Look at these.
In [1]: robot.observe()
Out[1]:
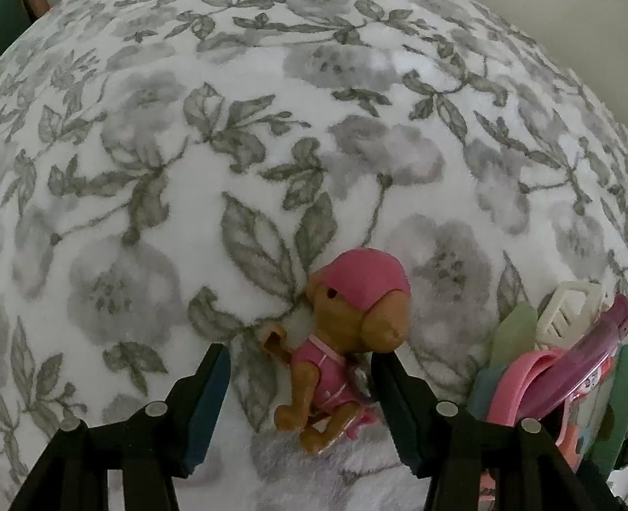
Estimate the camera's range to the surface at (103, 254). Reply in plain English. Roughly 0.133 metres.
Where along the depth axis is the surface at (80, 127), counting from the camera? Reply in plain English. I'd estimate 0.155 metres.
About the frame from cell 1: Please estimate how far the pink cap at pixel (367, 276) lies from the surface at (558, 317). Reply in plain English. Just about 0.143 metres.
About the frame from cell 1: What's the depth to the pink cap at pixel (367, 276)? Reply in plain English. 0.102 metres, roughly.
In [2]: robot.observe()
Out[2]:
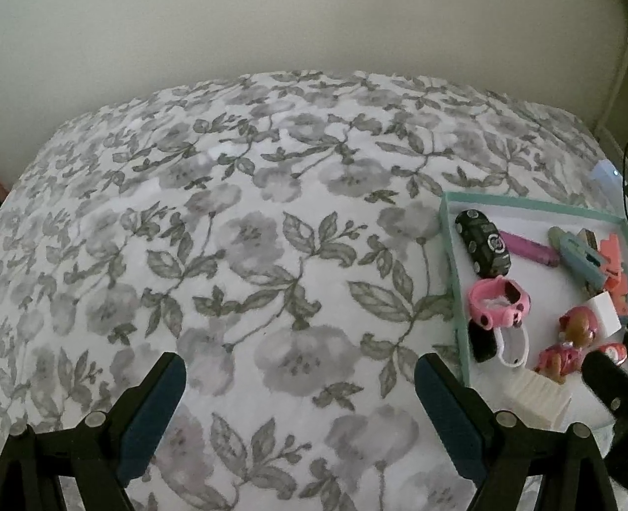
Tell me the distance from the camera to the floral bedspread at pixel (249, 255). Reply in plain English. Maybe 0.281 metres.
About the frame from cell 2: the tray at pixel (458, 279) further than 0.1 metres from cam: Yes
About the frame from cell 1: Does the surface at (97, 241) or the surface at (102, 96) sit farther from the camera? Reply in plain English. The surface at (102, 96) is more distant.
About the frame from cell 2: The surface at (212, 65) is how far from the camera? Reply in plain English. That's 0.507 metres.
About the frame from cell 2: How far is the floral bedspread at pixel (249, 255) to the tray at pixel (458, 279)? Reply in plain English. About 0.185 metres apart.
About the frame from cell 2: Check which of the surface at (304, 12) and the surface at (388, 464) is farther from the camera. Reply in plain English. Probably the surface at (304, 12).
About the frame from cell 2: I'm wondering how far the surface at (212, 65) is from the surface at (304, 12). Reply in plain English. About 0.215 metres apart.
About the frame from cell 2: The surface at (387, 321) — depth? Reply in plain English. Depth: 0.237 metres.
